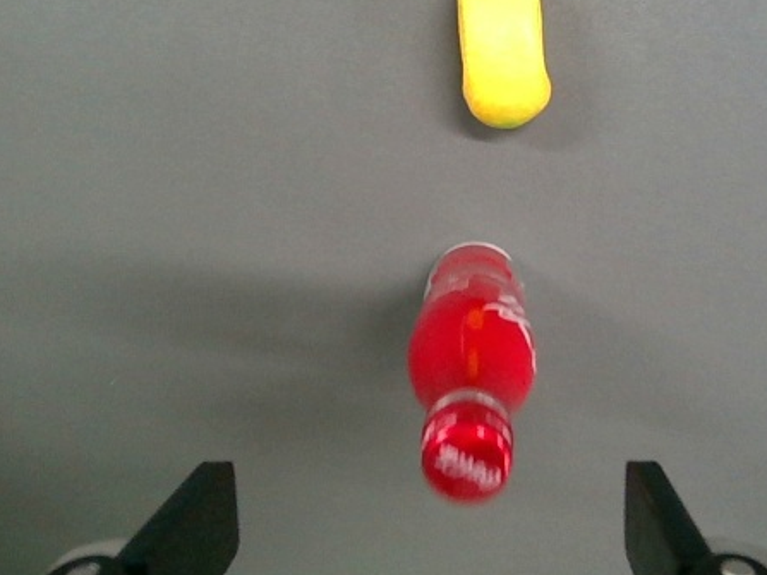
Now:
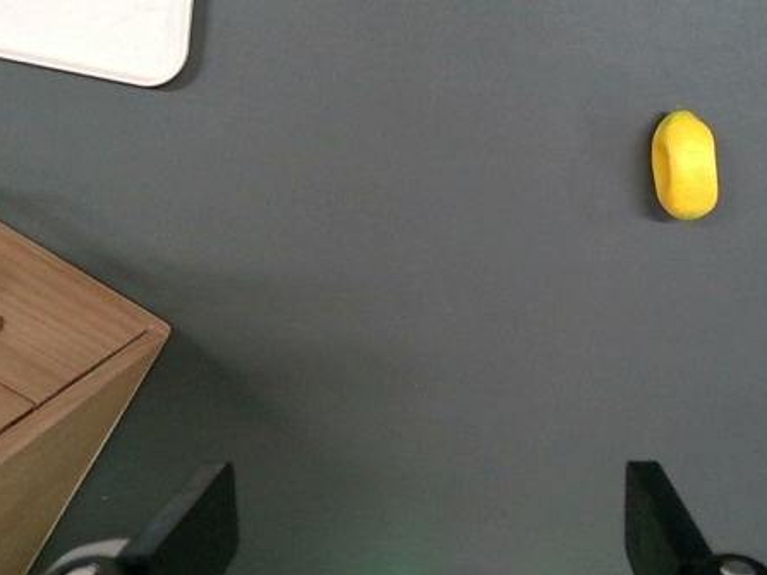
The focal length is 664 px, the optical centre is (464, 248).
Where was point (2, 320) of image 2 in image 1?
out of view
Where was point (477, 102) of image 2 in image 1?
out of view
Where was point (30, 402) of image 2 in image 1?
out of view
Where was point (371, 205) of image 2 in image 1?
[15, 94]
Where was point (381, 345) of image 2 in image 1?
[47, 322]
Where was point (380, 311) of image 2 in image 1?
[40, 267]
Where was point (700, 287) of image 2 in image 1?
[545, 247]
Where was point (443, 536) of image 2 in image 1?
out of view
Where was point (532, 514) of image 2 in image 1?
out of view
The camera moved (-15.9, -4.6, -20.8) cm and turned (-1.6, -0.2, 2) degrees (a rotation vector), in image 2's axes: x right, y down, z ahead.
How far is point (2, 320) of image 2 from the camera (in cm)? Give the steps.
Match in image 1: out of view, so can't triangulate
Depth by eye ≈ 45.9 cm
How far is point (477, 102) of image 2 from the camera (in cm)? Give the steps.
Match in image 1: out of view, so can't triangulate
Depth by eye ≈ 53.0 cm
